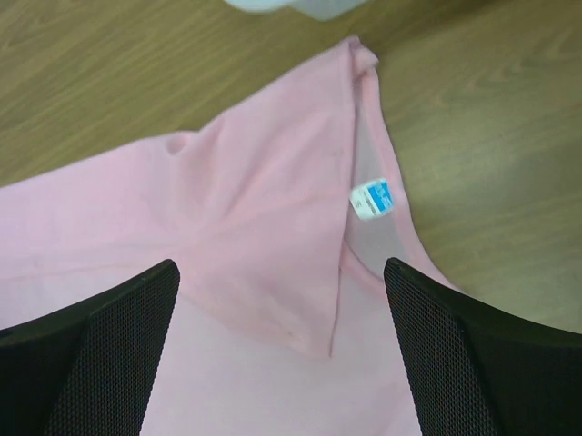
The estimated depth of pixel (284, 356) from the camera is 287 millimetres.
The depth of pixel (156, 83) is 313 millimetres.
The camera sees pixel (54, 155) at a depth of 352 millimetres.
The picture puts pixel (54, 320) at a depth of 87 millimetres.
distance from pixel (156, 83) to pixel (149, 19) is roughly 57 millimetres
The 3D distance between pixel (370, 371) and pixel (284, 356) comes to 69 millimetres.
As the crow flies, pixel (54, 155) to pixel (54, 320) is 333 millimetres.
